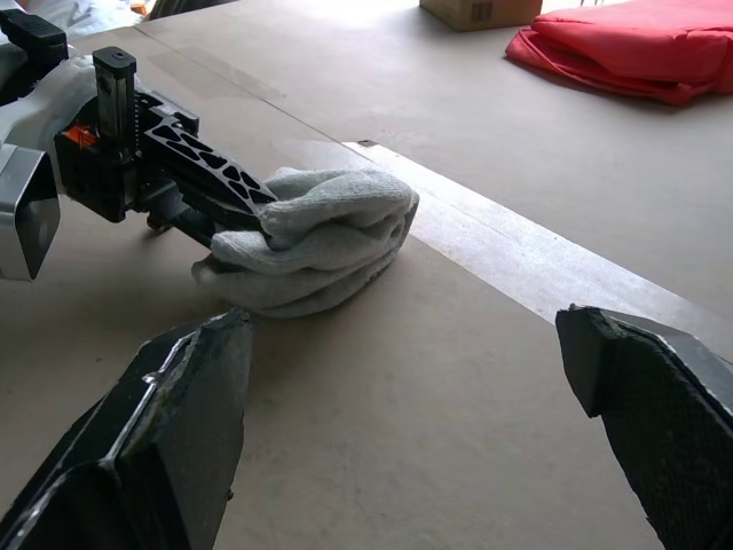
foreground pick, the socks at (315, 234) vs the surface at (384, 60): the socks at (315, 234)
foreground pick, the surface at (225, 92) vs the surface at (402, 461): the surface at (402, 461)
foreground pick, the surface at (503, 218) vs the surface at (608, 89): the surface at (503, 218)
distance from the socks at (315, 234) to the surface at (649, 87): 353 mm
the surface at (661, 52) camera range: 368 mm
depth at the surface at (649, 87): 379 mm
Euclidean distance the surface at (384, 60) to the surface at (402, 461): 403 mm
